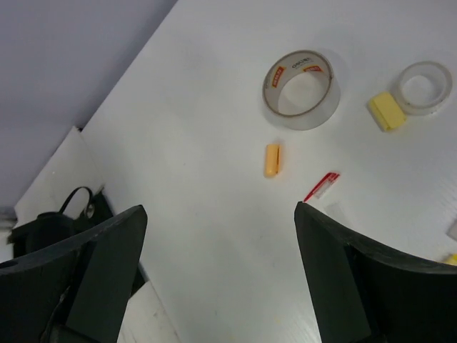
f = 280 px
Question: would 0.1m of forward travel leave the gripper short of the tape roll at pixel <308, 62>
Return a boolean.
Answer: true

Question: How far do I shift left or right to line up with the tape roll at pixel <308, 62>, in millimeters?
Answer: right 104mm

